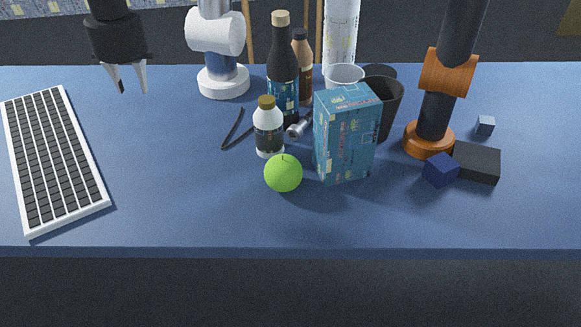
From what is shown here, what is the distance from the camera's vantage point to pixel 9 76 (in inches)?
38.22

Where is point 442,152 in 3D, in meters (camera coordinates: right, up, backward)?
(0.265, 0.019, -0.675)

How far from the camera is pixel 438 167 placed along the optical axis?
0.649 m

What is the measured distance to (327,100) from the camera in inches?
23.32

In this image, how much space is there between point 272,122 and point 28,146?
0.480m

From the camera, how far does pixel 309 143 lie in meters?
0.763

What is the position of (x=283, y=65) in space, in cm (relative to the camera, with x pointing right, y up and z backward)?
(-1.2, 17.4, -69.1)

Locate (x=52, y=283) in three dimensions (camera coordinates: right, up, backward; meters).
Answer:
(-0.784, -0.395, -1.278)

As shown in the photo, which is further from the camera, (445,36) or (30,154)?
(30,154)

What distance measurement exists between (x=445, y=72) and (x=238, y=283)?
941mm

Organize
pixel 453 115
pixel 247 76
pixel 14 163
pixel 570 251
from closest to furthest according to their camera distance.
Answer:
1. pixel 570 251
2. pixel 14 163
3. pixel 453 115
4. pixel 247 76

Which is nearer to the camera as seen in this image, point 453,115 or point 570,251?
point 570,251

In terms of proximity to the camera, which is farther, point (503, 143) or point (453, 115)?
point (453, 115)

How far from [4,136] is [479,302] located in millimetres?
1335

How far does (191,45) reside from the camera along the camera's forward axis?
81.4 cm

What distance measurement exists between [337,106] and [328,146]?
0.066m

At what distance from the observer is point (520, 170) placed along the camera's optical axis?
696 mm

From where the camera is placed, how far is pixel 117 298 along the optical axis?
123.5 cm

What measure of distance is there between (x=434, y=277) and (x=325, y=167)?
32.64 inches

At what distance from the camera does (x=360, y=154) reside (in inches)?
25.43

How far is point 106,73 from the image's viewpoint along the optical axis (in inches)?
38.21

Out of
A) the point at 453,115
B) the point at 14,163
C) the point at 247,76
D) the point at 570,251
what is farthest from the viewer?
the point at 247,76

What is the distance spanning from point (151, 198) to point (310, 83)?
39.7cm
